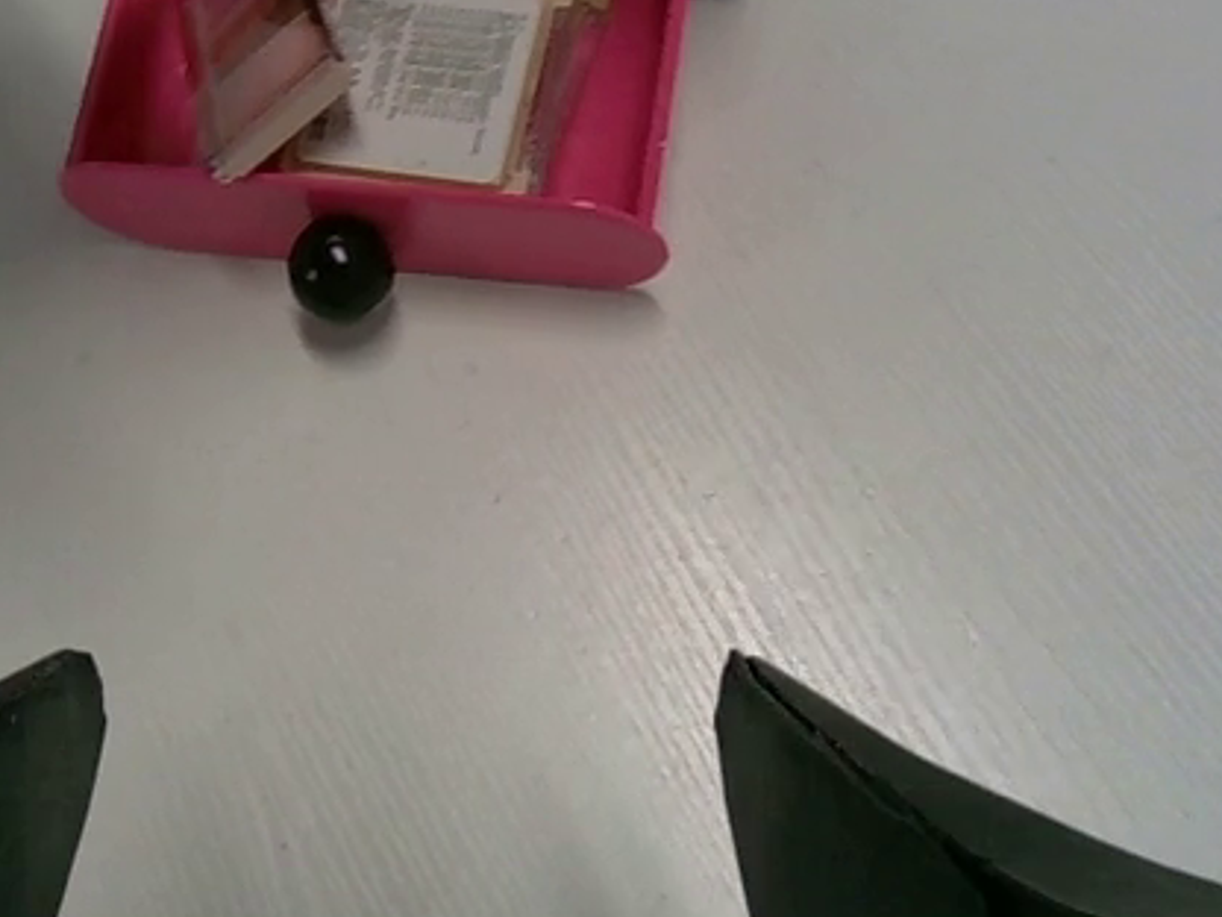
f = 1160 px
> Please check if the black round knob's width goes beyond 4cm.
no
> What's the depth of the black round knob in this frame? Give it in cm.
31cm
